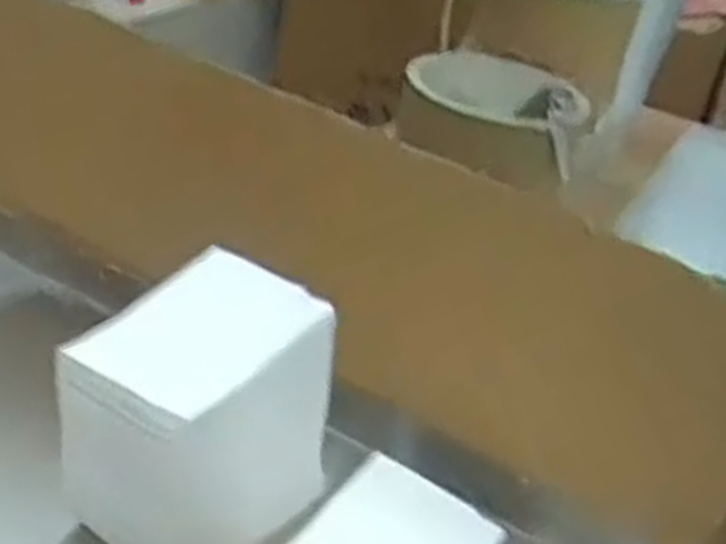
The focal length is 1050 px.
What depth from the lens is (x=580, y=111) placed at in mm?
595

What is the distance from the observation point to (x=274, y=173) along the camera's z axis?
50.9 cm

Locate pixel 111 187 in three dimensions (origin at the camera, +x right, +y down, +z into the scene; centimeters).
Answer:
(-13.7, -4.6, 56.1)

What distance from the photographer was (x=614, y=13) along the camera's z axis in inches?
25.59

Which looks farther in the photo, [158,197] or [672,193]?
[672,193]

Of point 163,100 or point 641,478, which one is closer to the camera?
point 641,478

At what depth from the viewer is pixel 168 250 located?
1.803ft

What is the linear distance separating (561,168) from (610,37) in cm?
12.6

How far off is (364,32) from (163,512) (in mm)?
917

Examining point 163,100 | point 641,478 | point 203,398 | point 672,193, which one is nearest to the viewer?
point 203,398

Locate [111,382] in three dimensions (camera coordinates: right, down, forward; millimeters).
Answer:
(-97, 43, 397)

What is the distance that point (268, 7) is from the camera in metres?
1.333

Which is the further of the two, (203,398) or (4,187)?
(4,187)

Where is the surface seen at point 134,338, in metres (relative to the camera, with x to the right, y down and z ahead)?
(-0.093, 0.027, 0.419)

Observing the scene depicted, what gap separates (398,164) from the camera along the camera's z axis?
0.478m

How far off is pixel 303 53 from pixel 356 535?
36.29 inches

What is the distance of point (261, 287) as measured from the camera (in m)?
0.459

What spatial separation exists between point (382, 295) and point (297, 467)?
0.088 metres

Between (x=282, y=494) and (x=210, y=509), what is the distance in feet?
0.158

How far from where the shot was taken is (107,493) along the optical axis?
0.429 metres

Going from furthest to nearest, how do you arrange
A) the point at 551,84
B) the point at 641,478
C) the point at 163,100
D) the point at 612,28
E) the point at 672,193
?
the point at 672,193 > the point at 612,28 > the point at 551,84 > the point at 163,100 > the point at 641,478

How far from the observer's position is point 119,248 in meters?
0.566

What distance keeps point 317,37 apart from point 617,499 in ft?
2.948
